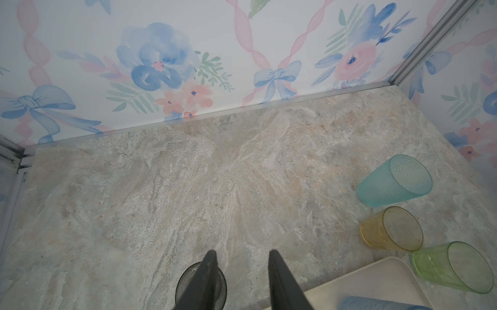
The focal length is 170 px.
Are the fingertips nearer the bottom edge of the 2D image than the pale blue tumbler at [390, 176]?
yes
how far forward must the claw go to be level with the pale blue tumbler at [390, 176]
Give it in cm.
21.7 cm
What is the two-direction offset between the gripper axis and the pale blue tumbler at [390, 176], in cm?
right by 27.7 cm, down by 9.0 cm
